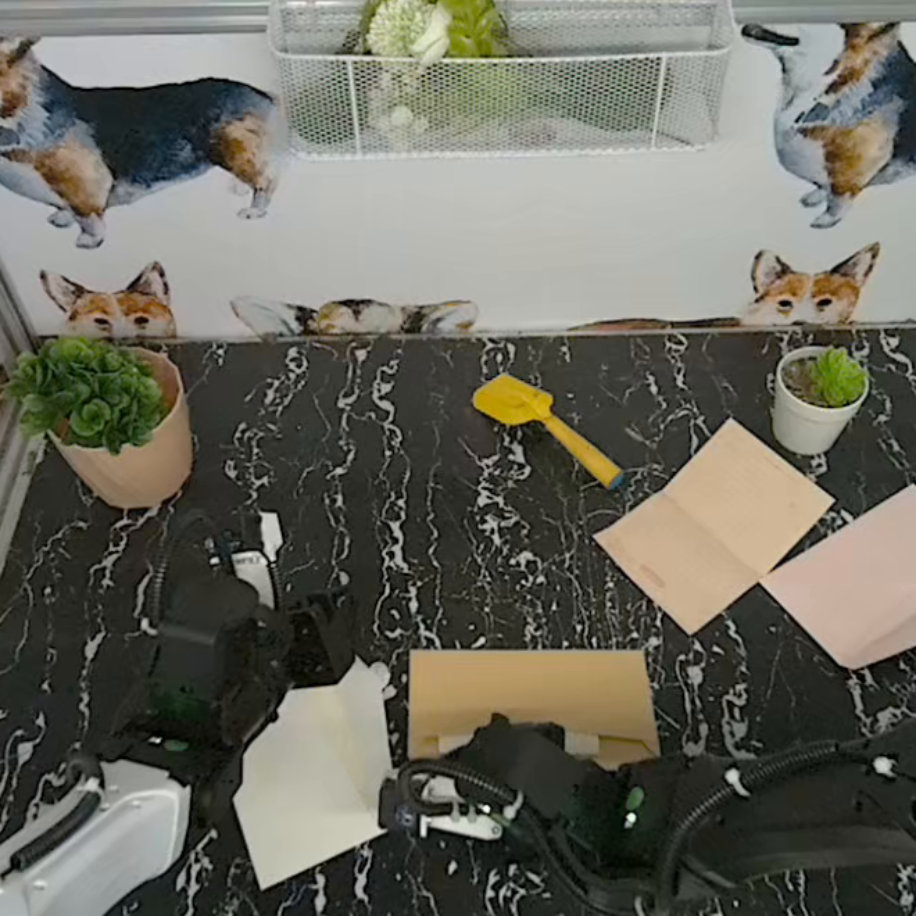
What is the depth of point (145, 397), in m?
0.995
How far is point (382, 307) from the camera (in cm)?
124.8
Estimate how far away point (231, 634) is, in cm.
67.9
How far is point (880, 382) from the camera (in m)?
1.202
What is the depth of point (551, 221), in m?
1.166
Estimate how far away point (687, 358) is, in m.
1.228
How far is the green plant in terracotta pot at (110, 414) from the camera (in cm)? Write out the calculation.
Opposite edges: (39, 342), (182, 485)
Real size ≈ 18.9 cm
Size in the image = sqrt((182 - 39)^2 + (485 - 342)^2) = 202 px
Focal length ≈ 1040 px
Depth = focal length * real size / size in the image = 1040 * 18.9 / 202 = 97.3 cm
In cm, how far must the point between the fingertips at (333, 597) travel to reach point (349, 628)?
5.3
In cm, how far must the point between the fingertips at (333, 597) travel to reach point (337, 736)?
13.9
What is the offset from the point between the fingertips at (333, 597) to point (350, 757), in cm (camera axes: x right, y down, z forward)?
1.3, 14.1, 1.1
